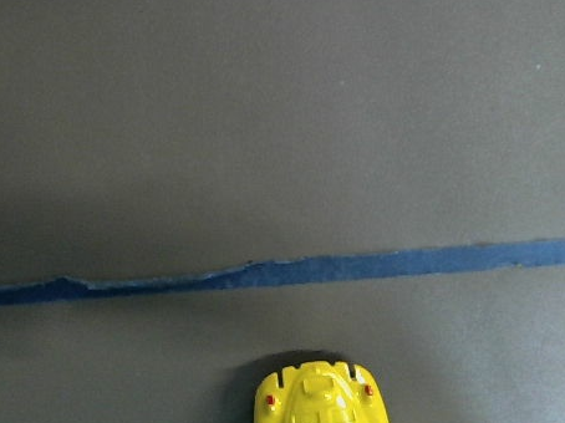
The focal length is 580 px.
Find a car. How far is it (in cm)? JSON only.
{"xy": [324, 418], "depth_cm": 18.0}
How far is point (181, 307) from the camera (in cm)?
19.8
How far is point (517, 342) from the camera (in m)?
0.210
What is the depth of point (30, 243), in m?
0.190
